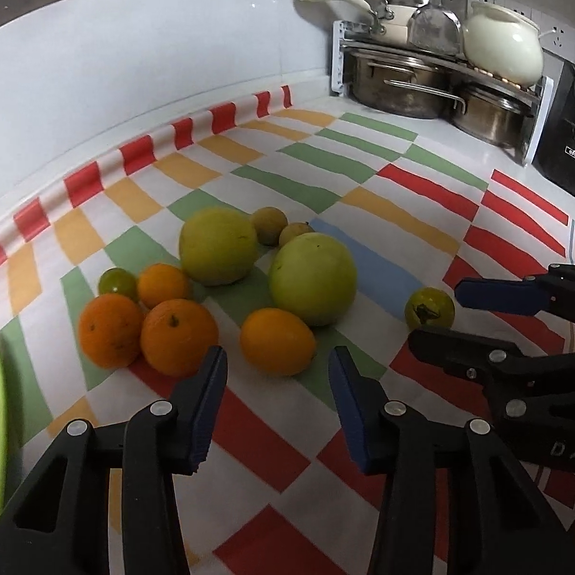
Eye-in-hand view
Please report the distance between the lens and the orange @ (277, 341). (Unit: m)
0.131 m

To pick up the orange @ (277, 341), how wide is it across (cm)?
3.8 cm

